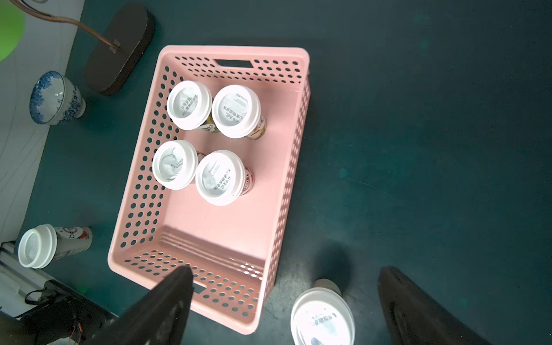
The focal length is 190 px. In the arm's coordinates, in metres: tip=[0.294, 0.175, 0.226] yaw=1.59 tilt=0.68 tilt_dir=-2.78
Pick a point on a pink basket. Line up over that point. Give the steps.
Pink basket: pixel (173, 230)
Spot straight below the gripper: (317, 229)
Error right in the image ≈ -0.271 m
Error up in the image ≈ -0.013 m
Image right, in the arm's axes = (cos(yaw), sin(yaw)) = (cos(1.59), sin(1.59)) = (-0.019, 1.000)
Image up, in the arm's axes = (-sin(yaw), cos(yaw)) = (-1.000, -0.019)
Move = error right × image right + error up × image up = -0.271 × (-0.019, 1.000) + (-0.013) × (-1.000, -0.019) = (0.018, -0.271) m
Target = tip + move = (0.294, 0.175) + (0.018, -0.271) = (0.312, -0.096) m
Distance to move = √(0.018² + (-0.271)²) = 0.272 m
Lined up before the move (within 0.02 m)? 0.272 ≥ 0.02, so no
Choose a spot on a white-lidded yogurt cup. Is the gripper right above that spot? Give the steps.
White-lidded yogurt cup: pixel (177, 158)
Spot straight below the gripper: (317, 229)
Error right in the image ≈ -0.206 m
Error up in the image ≈ 0.098 m
Image right, in the arm's axes = (cos(yaw), sin(yaw)) = (cos(1.59), sin(1.59)) = (-0.019, 1.000)
Image up, in the arm's axes = (-sin(yaw), cos(yaw)) = (-1.000, -0.019)
Move = error right × image right + error up × image up = -0.206 × (-0.019, 1.000) + 0.098 × (-1.000, -0.019) = (-0.094, -0.208) m
Target = tip + move = (0.294, 0.175) + (-0.094, -0.208) = (0.200, -0.033) m
Distance to move = √((-0.094)² + (-0.208)²) = 0.228 m
Lined up (within 0.02 m)? 0.228 ≥ 0.02, so no
